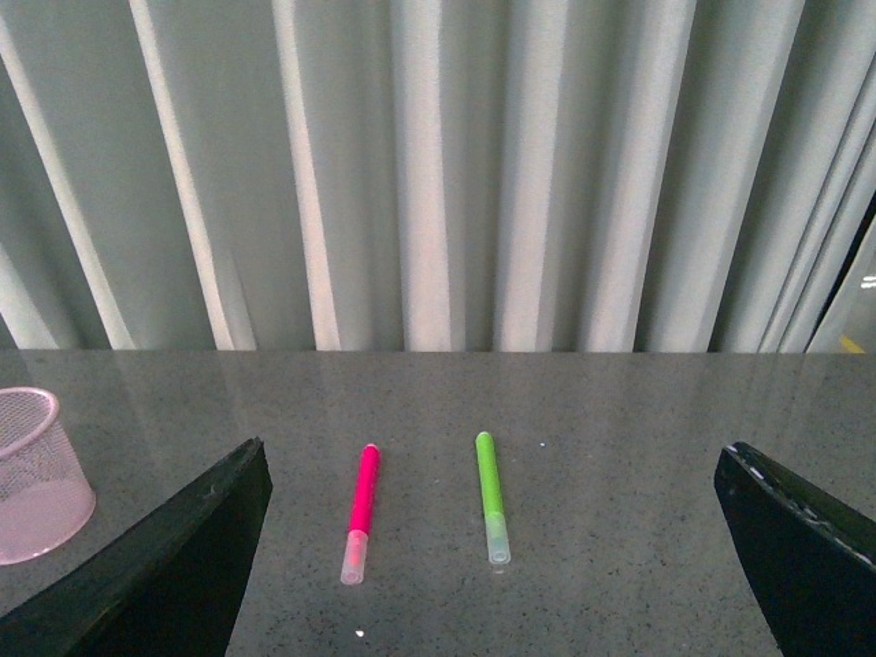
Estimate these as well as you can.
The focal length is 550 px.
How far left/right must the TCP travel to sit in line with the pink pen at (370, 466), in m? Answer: 0.068 to the left
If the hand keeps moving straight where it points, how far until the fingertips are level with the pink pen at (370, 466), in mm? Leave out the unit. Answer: 277
